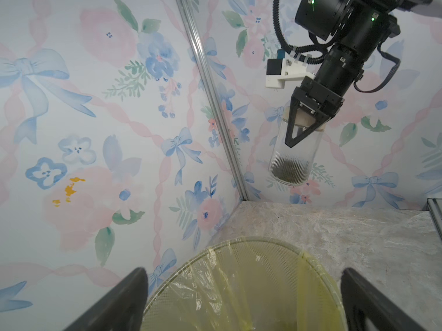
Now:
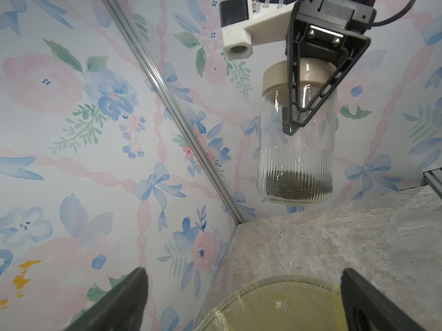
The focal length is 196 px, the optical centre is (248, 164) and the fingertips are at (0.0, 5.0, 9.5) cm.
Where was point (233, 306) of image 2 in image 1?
[223, 249]
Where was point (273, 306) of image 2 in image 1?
[253, 258]
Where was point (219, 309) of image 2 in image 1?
[213, 248]
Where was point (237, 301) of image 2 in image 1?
[227, 247]
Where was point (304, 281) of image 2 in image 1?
[281, 244]
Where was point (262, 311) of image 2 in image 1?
[244, 259]
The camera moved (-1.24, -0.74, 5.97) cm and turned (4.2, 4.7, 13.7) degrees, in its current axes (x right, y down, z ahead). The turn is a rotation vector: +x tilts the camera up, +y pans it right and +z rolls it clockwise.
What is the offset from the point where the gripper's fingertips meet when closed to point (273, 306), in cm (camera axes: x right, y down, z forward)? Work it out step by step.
In image 1: (253, 258)
Lens distortion: small
Corrected for the turn = (253, 258) rotated by (-4.2, -4.7, -13.7) degrees = (262, 274)
Shift in y = 274 - 306 = -32 px
Pixels from centre = 274 - 164 = 110 px
Depth = (focal length * move down - pixels from centre * move ahead) / shift = (196 * (-0.74) - 110 * 5.97) / (-32) = (-145.04 - 656.7) / (-32) = -801.74 / (-32) = 25.1 cm
Right of the camera ~ 3.2 cm
Down from the camera ~ 17.1 cm
From the fingertips = (right, down, depth) - fingertips = (3.2, 17.1, 25.1) - (0.0, 5.0, 9.5) = (3.2, 12.1, 15.6) cm
Would the fingertips close on that exact spot? no
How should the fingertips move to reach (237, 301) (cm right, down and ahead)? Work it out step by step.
In image 1: (227, 247)
Lens distortion: small
Corrected for the turn = (227, 247) rotated by (-4.2, -4.7, -13.7) degrees = (233, 270)
Shift in y = 270 - 301 = -31 px
Pixels from centre = 270 - 164 = 106 px
Depth = (focal length * move down - pixels from centre * move ahead) / shift = (196 * (-0.74) - 106 * 5.97) / (-31) = (-145.04 - 632.82) / (-31) = -777.86 / (-31) = 25.1 cm
Right of the camera ~ -1.4 cm
Down from the camera ~ 16.5 cm
From the fingertips = (right, down, depth) - fingertips = (-1.4, 16.5, 25.1) - (0.0, 5.0, 9.5) = (-1.4, 11.5, 15.6) cm
Would the fingertips close on that exact spot? no
